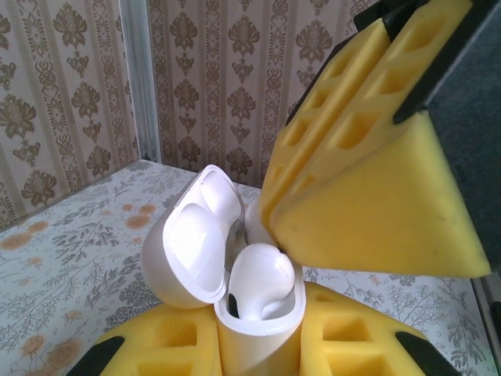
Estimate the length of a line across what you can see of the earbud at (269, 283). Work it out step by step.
Actual size ≈ 1.4 cm
Edges: (229, 278), (293, 287)
Apparent size = √((293 − 229)² + (287 − 278)²) = 65 px
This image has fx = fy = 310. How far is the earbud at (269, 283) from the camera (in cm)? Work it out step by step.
Distance = focal length × actual size ÷ apparent size = 310 × 1.4 ÷ 65 = 6.7 cm
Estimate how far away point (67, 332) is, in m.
0.345
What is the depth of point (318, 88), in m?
0.091
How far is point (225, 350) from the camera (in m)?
0.066
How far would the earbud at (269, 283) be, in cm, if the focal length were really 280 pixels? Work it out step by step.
Distance = focal length × actual size ÷ apparent size = 280 × 1.4 ÷ 65 = 6.0 cm
